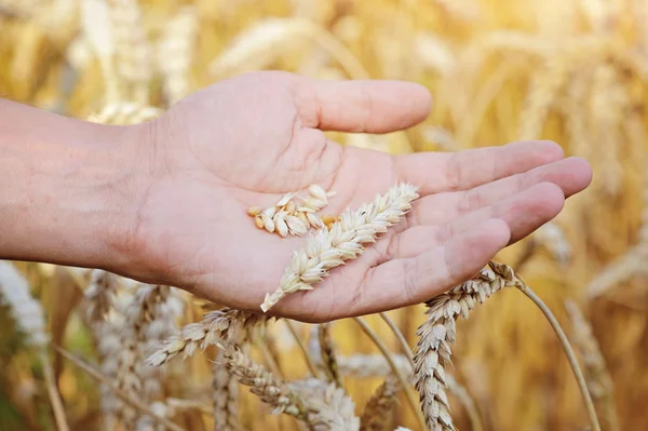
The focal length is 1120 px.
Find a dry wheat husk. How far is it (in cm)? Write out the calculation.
Position in the image: (342, 241)
Edges: (261, 305), (414, 186)
Apparent size = √((414 − 261)² + (305 − 186)²) = 194 px
Actual size ≈ 7.6 cm
Distance from the camera = focal length × actual size / apparent size = 1120 × 7.6 / 194 = 43.9 cm
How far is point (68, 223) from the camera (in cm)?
48.5
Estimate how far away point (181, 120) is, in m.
0.525
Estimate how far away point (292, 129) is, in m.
0.546
